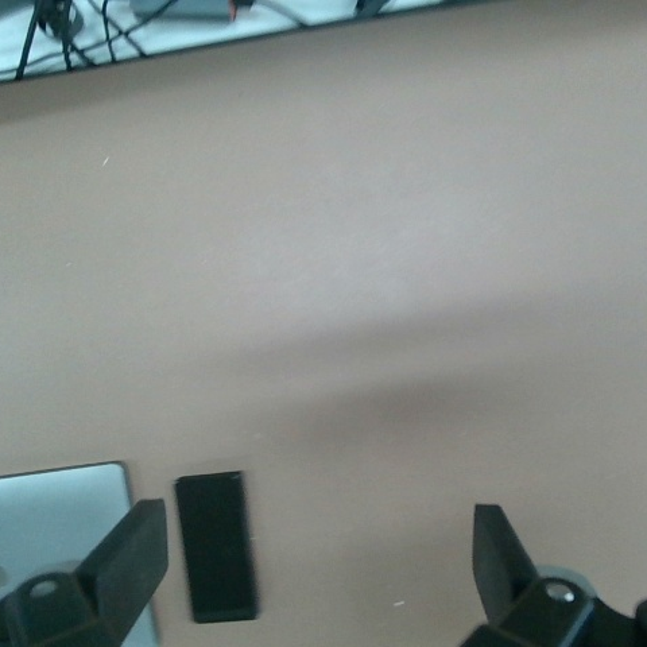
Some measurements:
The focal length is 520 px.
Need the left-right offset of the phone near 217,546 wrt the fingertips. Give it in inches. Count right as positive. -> -5.4
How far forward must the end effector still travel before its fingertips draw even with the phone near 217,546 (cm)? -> 36.1
